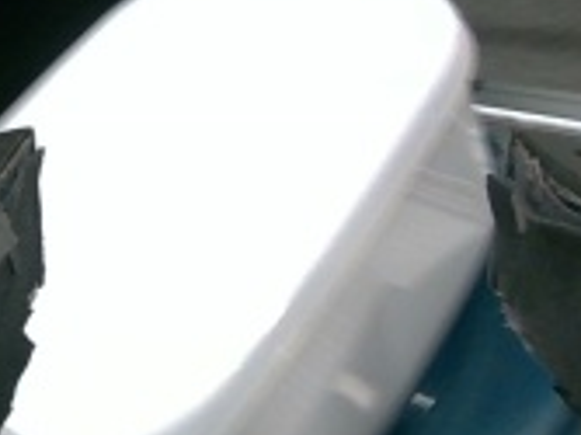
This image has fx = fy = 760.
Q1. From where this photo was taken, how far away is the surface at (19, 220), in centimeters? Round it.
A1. 9

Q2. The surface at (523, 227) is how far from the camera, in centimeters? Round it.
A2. 10

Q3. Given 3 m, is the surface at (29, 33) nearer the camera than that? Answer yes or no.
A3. Yes

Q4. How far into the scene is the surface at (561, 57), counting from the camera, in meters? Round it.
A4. 1.54

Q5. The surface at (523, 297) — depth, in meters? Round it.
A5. 0.10

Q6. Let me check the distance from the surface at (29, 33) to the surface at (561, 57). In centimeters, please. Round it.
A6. 103

